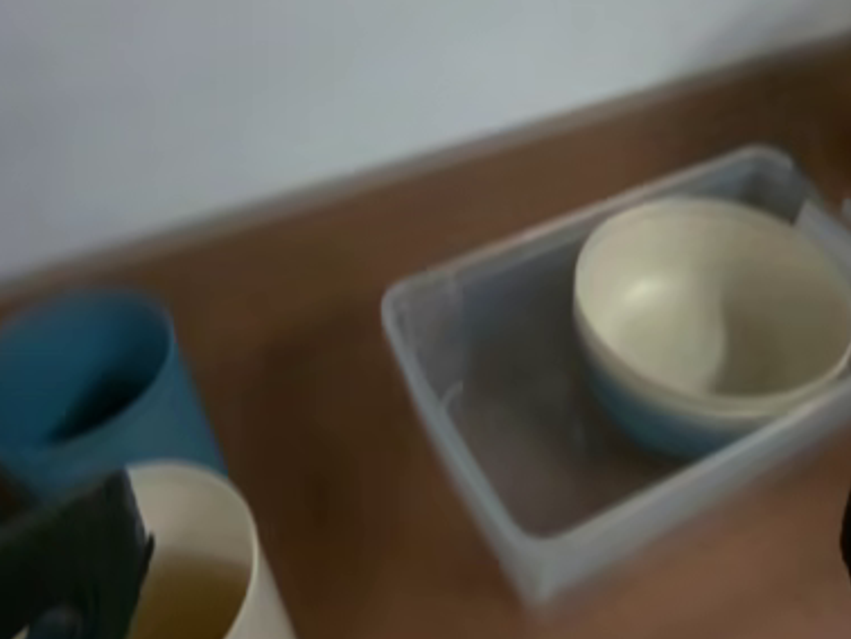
<question>Is the blue cup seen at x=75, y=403 closer to the image's right edge than to its left edge?</question>
<answer>no</answer>
<question>If the gripper's shell got scuffed by the blue cup, which side, left or right in the camera's view, would the scuff least likely be on?</question>
<answer>right</answer>
